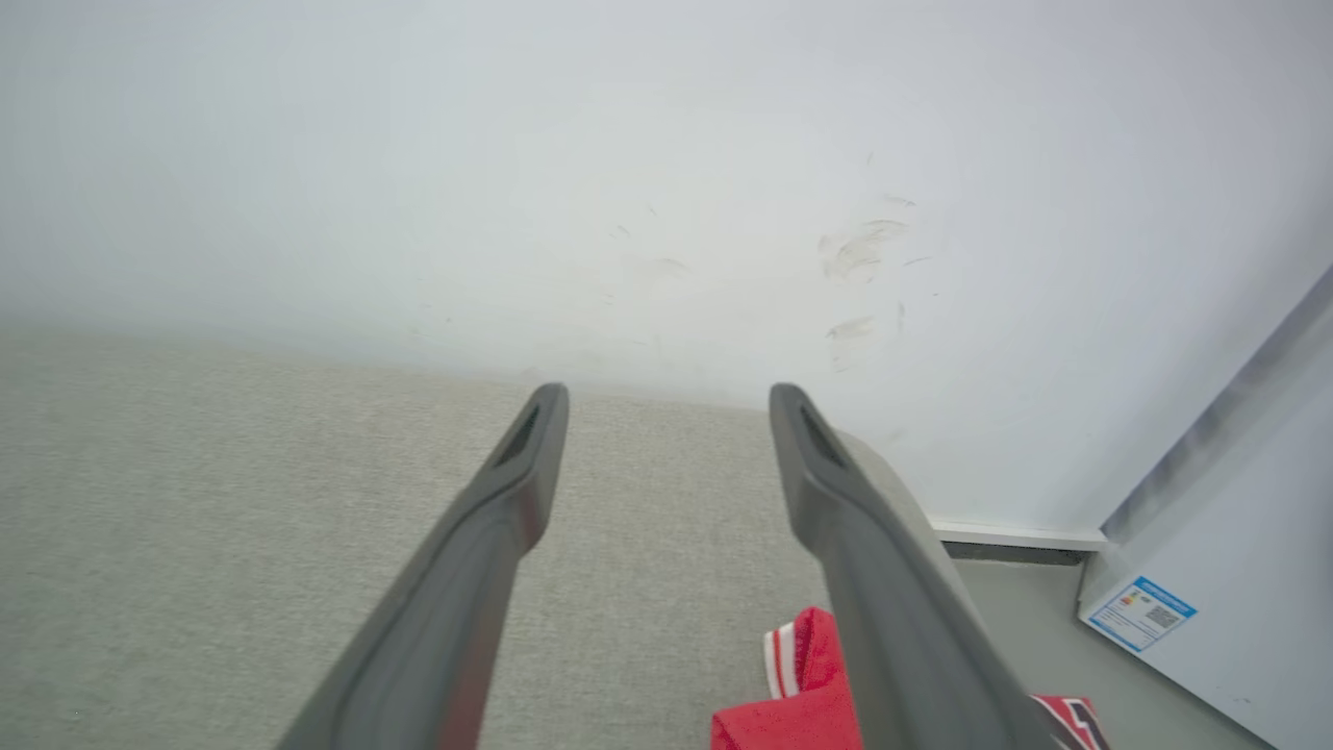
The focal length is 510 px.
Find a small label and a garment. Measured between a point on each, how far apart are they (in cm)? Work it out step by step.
Small label: pixel (1138, 616), depth: about 66.6 cm
Garment: pixel (797, 713), depth: about 21.4 cm
Offset across the image: about 62.9 cm
Depth offset = 66.6 - 21.4 = 45.2 cm
Straight-line distance = sqrt(offset across the image^2 + depth offset^2) = sqrt(62.9^2 + 45.2^2) = 77.5 cm
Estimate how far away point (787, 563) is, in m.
0.312
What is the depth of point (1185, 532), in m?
0.603
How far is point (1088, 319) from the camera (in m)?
0.562
